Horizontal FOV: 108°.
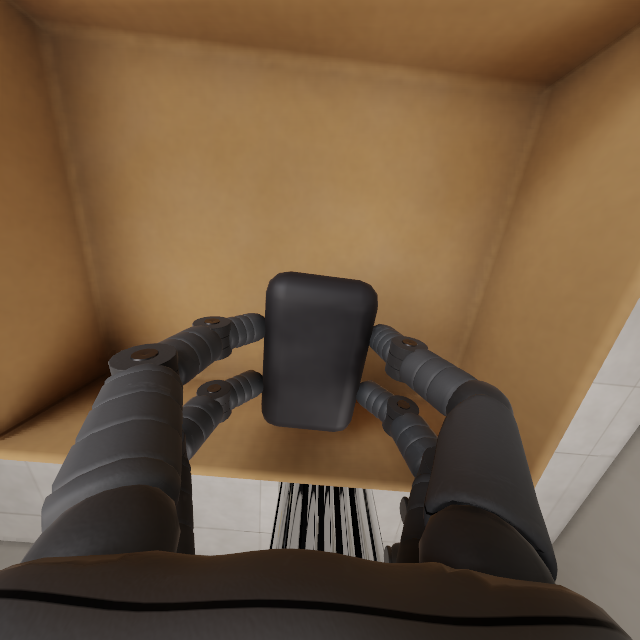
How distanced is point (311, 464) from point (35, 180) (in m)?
0.254

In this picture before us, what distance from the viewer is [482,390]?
0.240ft

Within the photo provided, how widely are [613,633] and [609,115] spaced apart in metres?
0.199

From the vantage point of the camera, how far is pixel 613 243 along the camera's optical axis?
108 millimetres

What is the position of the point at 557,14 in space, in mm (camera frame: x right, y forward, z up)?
(110, 105, 141)

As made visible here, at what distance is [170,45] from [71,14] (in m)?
0.051

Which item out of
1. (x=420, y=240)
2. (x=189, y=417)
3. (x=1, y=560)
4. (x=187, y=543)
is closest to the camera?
(x=187, y=543)

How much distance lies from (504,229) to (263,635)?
231 millimetres

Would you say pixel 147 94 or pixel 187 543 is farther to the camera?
pixel 147 94

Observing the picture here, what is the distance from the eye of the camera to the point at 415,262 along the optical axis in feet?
0.605

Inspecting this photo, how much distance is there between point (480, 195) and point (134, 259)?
274 millimetres

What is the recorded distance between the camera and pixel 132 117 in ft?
0.511

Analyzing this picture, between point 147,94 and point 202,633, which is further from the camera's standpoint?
point 147,94

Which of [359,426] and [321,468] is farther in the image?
[359,426]

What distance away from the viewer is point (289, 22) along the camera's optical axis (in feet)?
0.403

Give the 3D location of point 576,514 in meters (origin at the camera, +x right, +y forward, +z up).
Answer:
(1.581, 1.404, -1.199)

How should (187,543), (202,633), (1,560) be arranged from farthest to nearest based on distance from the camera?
(1,560), (187,543), (202,633)

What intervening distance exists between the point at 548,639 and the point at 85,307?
273 mm

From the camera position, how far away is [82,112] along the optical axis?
15.5cm

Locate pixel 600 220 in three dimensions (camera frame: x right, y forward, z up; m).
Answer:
(0.140, 0.114, 0.050)

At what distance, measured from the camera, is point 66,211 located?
16.6 cm

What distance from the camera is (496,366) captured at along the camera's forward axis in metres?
0.168

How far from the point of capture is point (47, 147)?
0.151 meters
